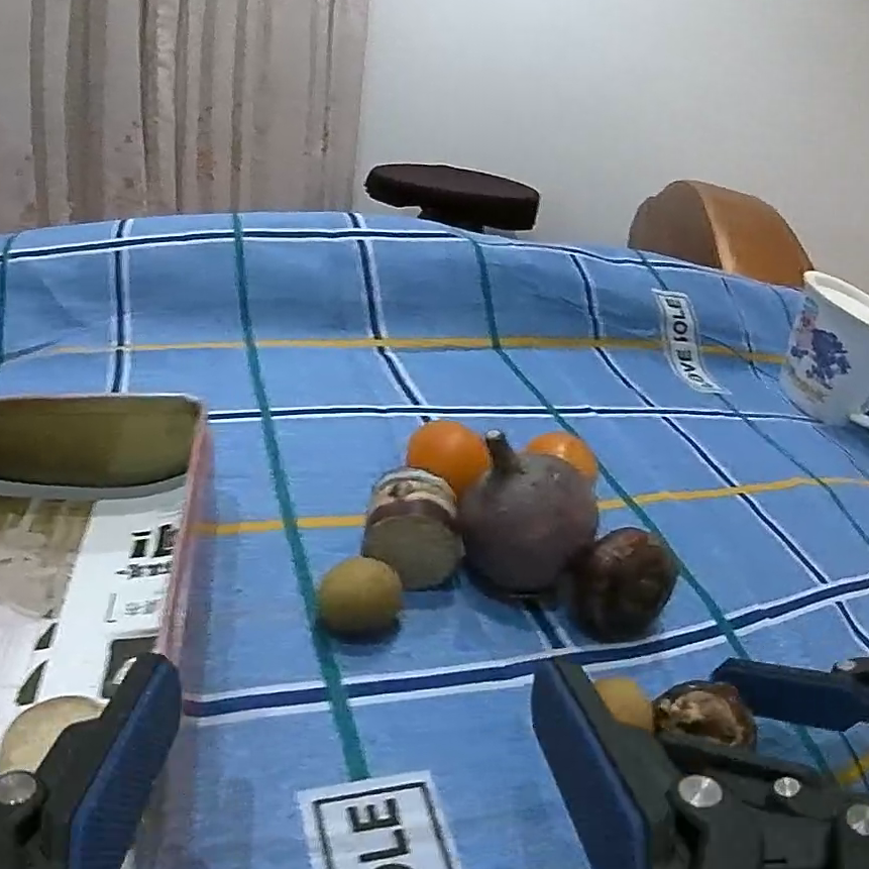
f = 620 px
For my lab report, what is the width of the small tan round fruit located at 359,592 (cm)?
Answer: 2.7
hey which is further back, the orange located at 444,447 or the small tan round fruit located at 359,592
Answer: orange
